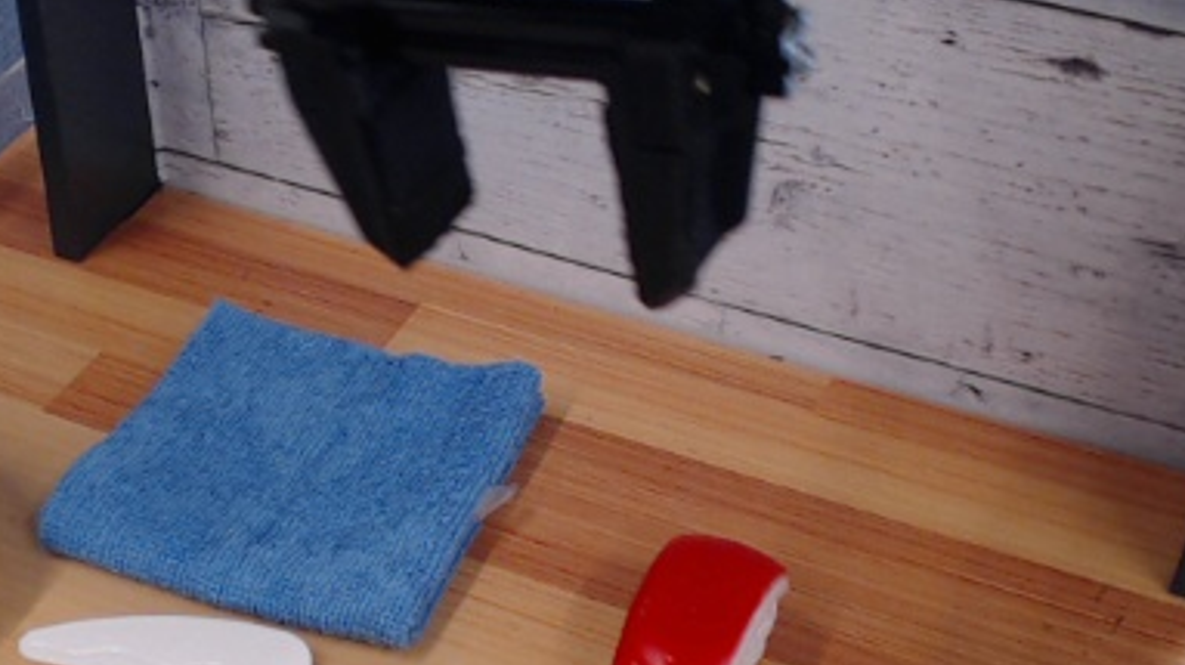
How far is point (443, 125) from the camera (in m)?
0.34
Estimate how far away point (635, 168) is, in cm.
29.5
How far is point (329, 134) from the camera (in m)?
0.33
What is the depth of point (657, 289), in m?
0.31
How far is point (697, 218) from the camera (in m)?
0.30
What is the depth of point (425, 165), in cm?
34.2
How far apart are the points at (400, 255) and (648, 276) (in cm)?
5.3
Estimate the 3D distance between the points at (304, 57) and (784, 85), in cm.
8.3
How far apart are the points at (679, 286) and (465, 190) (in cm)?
6.3
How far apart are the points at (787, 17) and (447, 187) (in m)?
0.09
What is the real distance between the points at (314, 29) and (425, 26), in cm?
1.9
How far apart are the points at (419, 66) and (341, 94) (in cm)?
2.2
